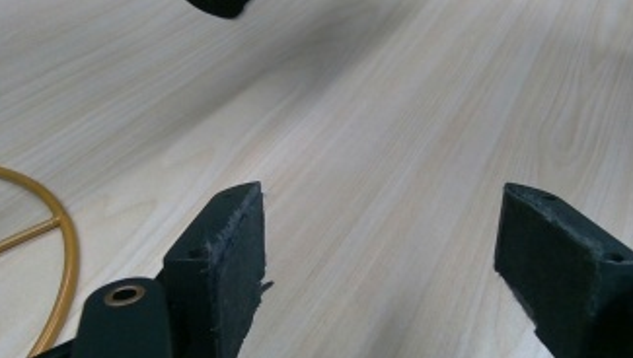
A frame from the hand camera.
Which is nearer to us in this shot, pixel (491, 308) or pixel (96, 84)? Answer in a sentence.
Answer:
Pixel (491, 308) sits closer.
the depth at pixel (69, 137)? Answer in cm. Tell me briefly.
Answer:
Looks like 23.4 cm.
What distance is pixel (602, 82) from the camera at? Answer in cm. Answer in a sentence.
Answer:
The camera is 27.8 cm from pixel (602, 82).
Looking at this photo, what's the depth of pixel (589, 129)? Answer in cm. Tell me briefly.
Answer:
24.4 cm or so.
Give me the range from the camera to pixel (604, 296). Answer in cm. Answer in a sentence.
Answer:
Pixel (604, 296) sits about 6.7 cm away.
